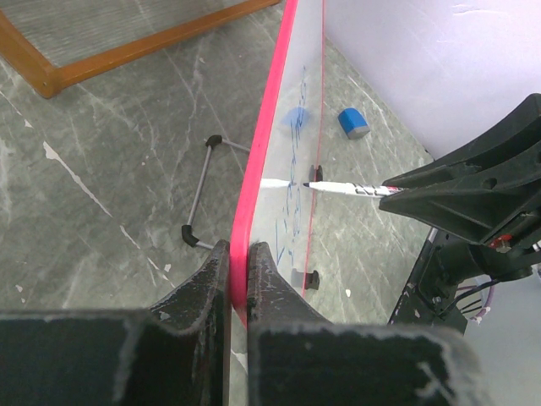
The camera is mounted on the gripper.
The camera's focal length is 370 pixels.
How much greater is the camera distance to pixel (385,310) than to pixel (55,75)?
A) 13.7 cm B) 29.4 cm

A) 13.7 cm

How much more remote from the camera is pixel (19,181) than pixel (412,331)?
A) 6.6 cm B) 29.5 cm C) 62.4 cm D) 14.0 cm

B) 29.5 cm

Check whether the distance from the camera to pixel (394,320) is below 90 cm.
A) No B) Yes

B) Yes

Can you tell how far pixel (190,157) is from the camera?
A) 82.2 cm B) 44.3 cm

B) 44.3 cm

Does pixel (447,297) sit beyond the 30 cm mark from the camera?
A) Yes B) No

A) Yes

